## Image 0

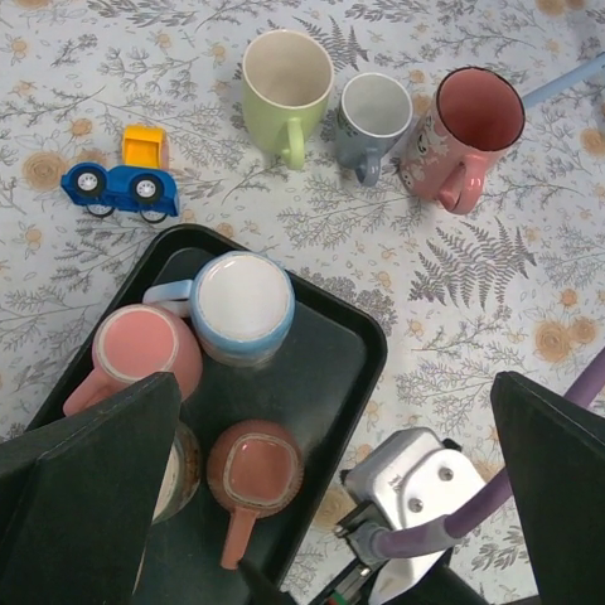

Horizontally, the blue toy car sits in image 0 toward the left.
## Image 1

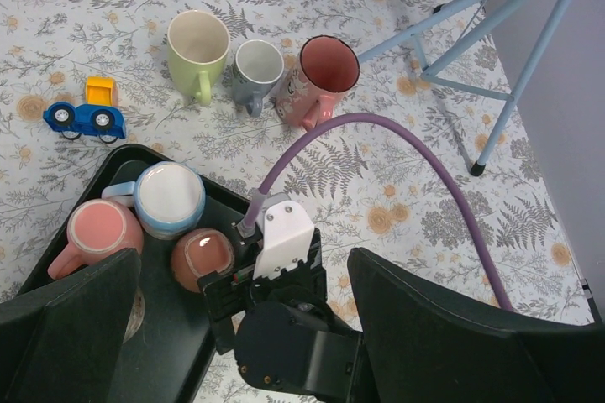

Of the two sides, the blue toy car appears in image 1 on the left.
